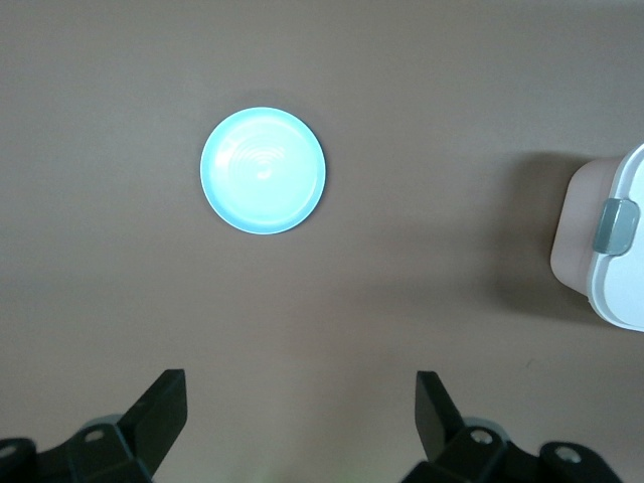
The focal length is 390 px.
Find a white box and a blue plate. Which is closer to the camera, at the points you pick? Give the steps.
White box: at (626, 261), depth ≈ 45.9 cm
Blue plate: at (264, 171), depth ≈ 58.9 cm
Comparison: 45.9 < 58.9
Closer: white box
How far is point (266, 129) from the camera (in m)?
0.58
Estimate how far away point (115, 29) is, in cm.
56.4
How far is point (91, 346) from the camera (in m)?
0.64
